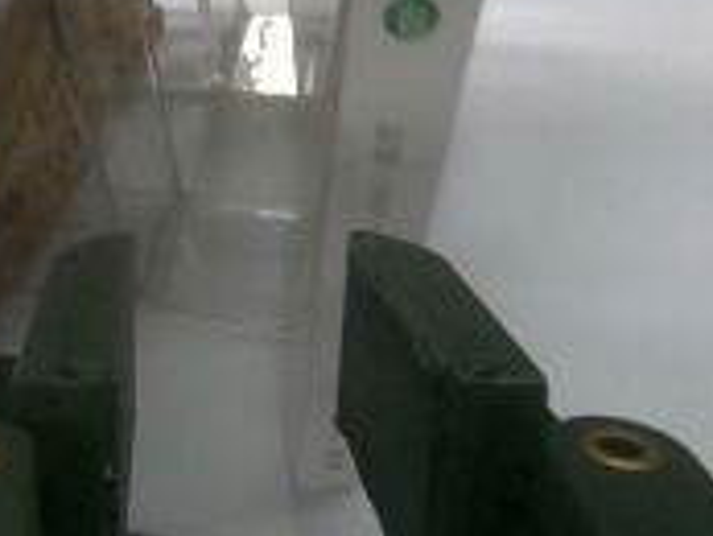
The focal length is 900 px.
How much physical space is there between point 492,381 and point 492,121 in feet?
0.826

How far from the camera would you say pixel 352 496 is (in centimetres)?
23.3

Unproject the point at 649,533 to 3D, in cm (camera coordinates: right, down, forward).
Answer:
(1.8, 1.7, 6.4)

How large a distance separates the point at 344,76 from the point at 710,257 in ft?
0.620

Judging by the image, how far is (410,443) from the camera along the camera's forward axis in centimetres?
8.1

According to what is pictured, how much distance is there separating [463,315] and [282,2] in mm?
294

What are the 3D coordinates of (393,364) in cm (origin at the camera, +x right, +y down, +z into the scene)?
(0.3, 0.9, 8.5)

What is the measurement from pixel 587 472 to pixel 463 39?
0.067m

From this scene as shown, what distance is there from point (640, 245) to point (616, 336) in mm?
34

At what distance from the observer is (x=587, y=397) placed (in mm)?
252

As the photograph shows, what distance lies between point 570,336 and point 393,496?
18.6 centimetres

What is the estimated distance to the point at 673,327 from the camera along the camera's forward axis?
0.266 meters

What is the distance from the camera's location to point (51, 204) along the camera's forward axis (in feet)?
0.901

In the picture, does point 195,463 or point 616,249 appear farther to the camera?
point 616,249

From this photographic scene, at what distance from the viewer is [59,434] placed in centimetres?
7.0

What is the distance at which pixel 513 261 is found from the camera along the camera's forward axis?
280mm

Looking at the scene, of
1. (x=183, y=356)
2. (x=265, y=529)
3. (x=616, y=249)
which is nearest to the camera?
(x=265, y=529)

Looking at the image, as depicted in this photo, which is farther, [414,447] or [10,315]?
[10,315]

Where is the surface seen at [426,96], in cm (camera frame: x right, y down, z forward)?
(0.9, -2.4, 12.7)

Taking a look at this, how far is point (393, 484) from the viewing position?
0.085m

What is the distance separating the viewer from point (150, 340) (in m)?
0.260

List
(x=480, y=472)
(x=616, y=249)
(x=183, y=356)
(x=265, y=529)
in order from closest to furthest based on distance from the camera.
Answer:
(x=480, y=472)
(x=265, y=529)
(x=183, y=356)
(x=616, y=249)

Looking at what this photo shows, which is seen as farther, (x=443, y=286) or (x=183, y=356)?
(x=183, y=356)
